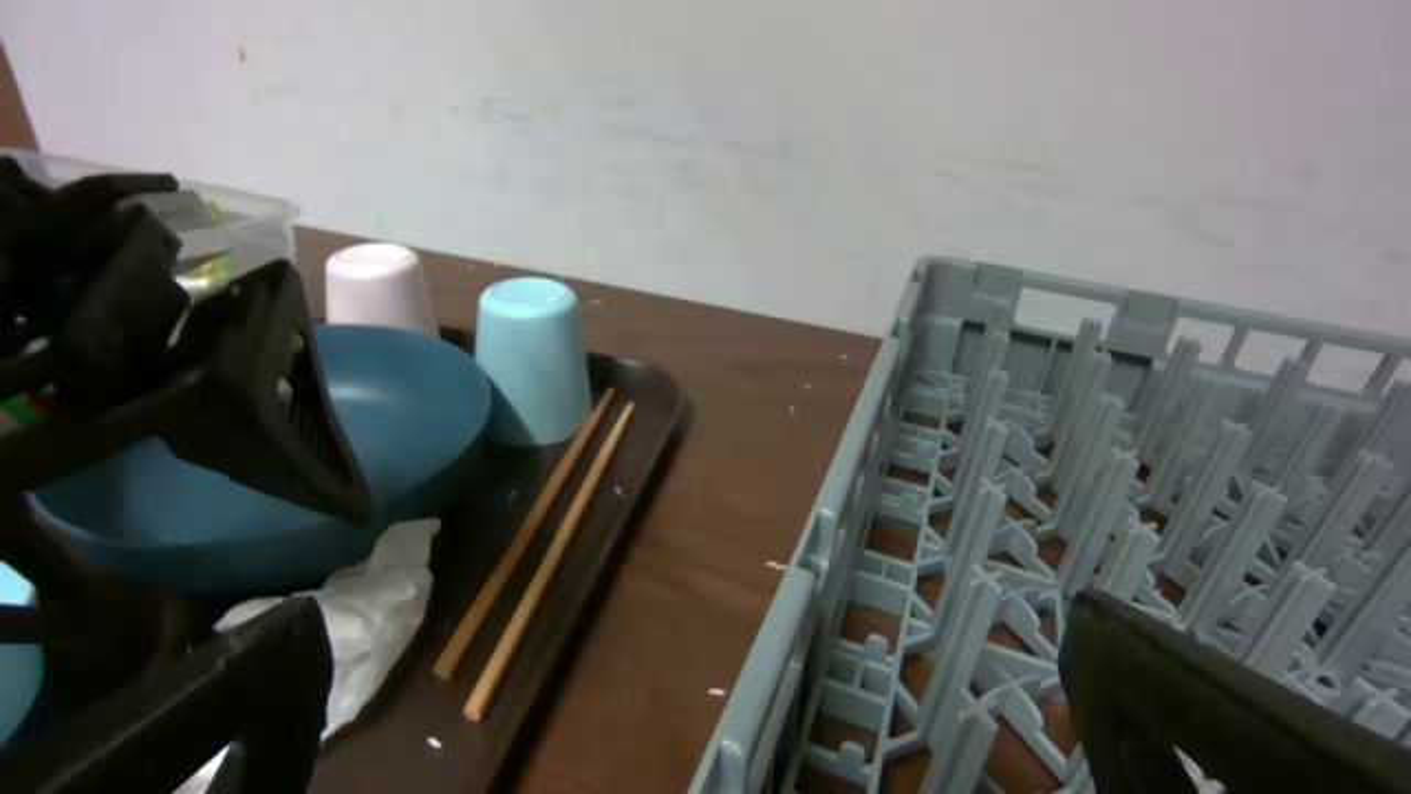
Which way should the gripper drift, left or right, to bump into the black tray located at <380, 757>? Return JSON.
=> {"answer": "left"}
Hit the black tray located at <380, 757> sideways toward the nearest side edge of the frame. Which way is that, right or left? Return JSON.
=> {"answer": "left"}
